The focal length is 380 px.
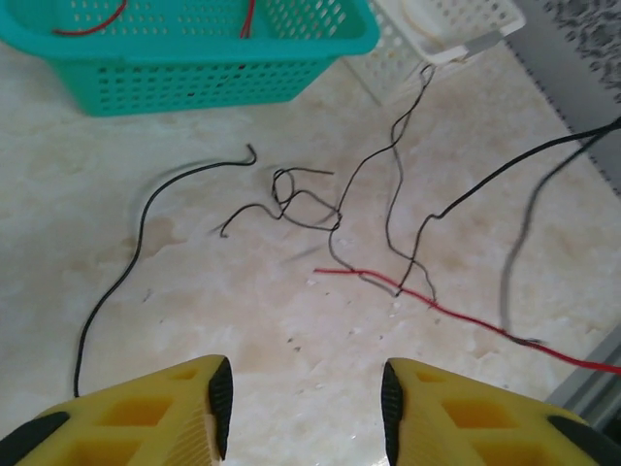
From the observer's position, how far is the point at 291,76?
32.0 centimetres

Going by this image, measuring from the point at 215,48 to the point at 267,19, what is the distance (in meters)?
0.197

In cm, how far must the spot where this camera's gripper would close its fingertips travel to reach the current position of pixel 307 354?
20.7

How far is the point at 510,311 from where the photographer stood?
381 millimetres

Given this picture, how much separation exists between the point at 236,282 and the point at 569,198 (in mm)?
447

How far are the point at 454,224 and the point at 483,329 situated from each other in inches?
4.27

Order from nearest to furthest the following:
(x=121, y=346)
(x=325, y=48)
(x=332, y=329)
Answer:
(x=121, y=346) < (x=325, y=48) < (x=332, y=329)

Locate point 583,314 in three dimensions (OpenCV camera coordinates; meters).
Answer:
(0.309, 0.086, 0.416)

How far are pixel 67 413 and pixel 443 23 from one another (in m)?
0.602

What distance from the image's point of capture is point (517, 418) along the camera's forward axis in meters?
0.065

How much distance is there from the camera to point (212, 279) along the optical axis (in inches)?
11.43

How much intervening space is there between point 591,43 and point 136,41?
64.5 centimetres

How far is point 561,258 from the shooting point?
1.439 feet

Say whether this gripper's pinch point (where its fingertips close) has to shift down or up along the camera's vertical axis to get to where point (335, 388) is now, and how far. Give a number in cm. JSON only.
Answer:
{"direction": "down", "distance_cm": 8.2}

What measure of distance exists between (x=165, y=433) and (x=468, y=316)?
1.153 feet

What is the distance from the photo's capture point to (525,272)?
0.410 m

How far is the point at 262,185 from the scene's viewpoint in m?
0.336

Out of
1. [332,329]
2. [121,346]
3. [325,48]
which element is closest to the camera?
[121,346]

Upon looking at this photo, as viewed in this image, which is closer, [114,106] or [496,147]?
[114,106]

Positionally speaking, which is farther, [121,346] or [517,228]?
[517,228]

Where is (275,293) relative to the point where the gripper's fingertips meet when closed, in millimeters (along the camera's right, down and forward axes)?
(-24, 11, 209)

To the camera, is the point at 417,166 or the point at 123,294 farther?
the point at 417,166

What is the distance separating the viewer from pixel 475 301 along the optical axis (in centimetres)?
37.0

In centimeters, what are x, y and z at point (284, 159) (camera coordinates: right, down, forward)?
(-1.8, -7.1, 35.5)

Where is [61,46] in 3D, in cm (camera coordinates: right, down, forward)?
(-13.0, -10.2, 20.2)

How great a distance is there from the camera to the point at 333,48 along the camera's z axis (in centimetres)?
27.8

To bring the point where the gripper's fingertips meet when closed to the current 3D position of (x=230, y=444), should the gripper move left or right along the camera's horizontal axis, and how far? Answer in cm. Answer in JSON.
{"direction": "left", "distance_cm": 5.0}
